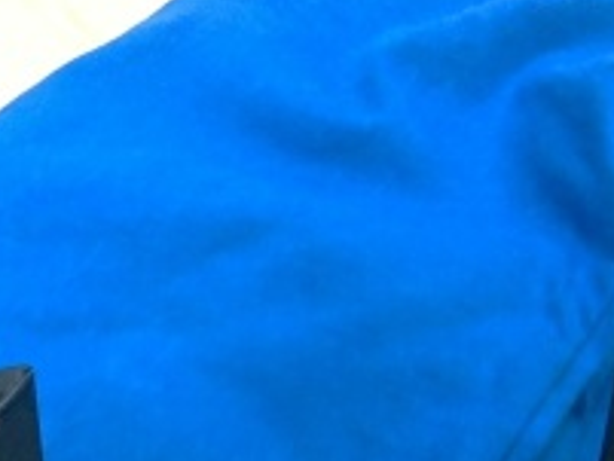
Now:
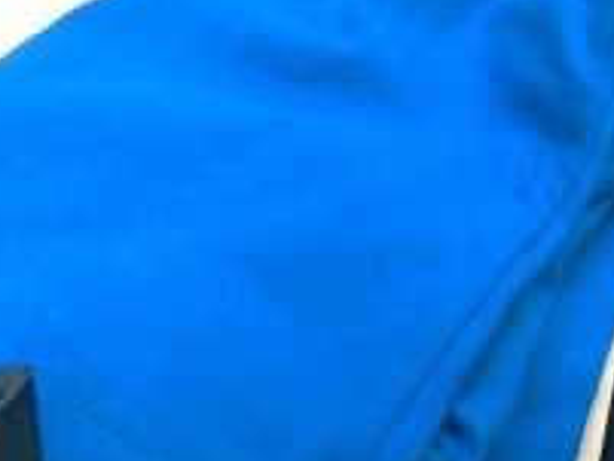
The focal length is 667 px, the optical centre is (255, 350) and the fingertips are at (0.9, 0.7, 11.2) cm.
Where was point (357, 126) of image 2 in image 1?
[374, 220]
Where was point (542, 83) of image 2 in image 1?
[579, 182]
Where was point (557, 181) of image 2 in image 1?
[592, 301]
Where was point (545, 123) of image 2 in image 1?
[580, 228]
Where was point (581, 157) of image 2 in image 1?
out of view
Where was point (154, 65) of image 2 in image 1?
[153, 134]
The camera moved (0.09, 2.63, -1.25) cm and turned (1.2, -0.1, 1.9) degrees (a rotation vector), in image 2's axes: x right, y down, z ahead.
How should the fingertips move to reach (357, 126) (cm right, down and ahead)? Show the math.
In image 1: (374, 220)
Lens distortion: small
Without the rotation = (374, 220) rotated by (-1.2, 0.1, -1.9) degrees = (371, 231)
Parallax in y = 231 - 126 = 105 px
Pixels from centre = 231 - 350 = -119 px
Depth = (focal length * move down - pixels from centre * move ahead) / parallax = (667 * 2.63 - (-119) * (-1.25)) / 105 = (1754.21 - 148.75) / 105 = 1605.46 / 105 = 15.3 cm
Right of the camera = (x - centre x) * depth / focal length = (357 - 255) * 15.3 / 667 = 2.3 cm
Down from the camera = (y - centre y) * depth / focal length = (126 - 350) * 15.3 / 667 = -5.1 cm
Offset = (right, down, depth) - fingertips = (2.3, -5.1, 15.3) - (0.9, 0.7, 11.2) = (1.4, -5.8, 4.1) cm
Between the fingers? no
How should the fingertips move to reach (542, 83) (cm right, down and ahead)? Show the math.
In image 1: (579, 182)
Lens distortion: small
Without the rotation = (579, 182) rotated by (-1.2, 0.1, -1.9) degrees = (573, 186)
Parallax in y = 186 - 83 = 103 px
Pixels from centre = 186 - 350 = -164 px
Depth = (focal length * move down - pixels from centre * move ahead) / parallax = (667 * 2.63 - (-164) * (-1.25)) / 103 = (1754.21 - 205) / 103 = 1549.21 / 103 = 15.0 cm
Right of the camera = (x - centre x) * depth / focal length = (542 - 255) * 15.0 / 667 = 6.5 cm
Down from the camera = (y - centre y) * depth / focal length = (83 - 350) * 15.0 / 667 = -6.0 cm
Offset = (right, down, depth) - fingertips = (6.5, -6.0, 15.0) - (0.9, 0.7, 11.2) = (5.6, -6.7, 3.8) cm
Between the fingers? no
